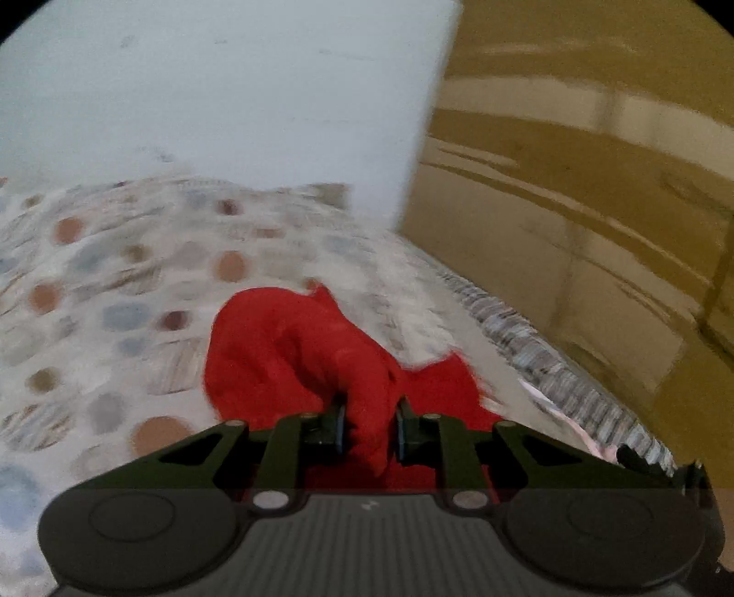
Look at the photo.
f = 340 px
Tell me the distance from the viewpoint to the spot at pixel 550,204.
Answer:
I'd say 85.9 cm.
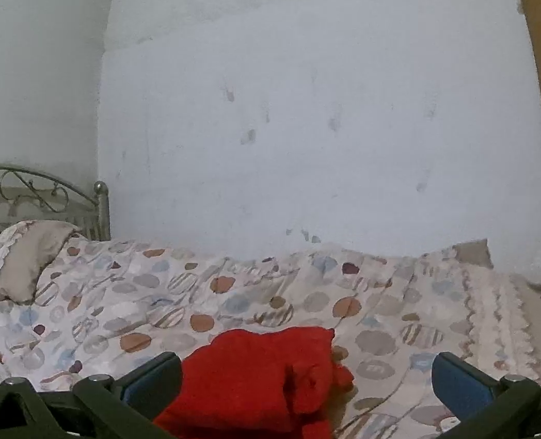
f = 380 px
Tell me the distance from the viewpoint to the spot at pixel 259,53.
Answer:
I'd say 182.9 cm.
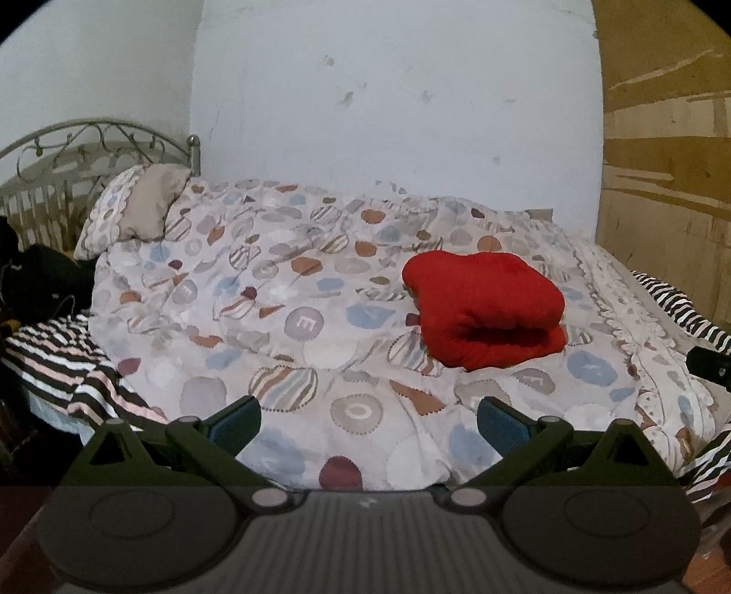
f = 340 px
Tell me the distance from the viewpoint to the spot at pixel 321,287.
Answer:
I'd say 59.0 cm.
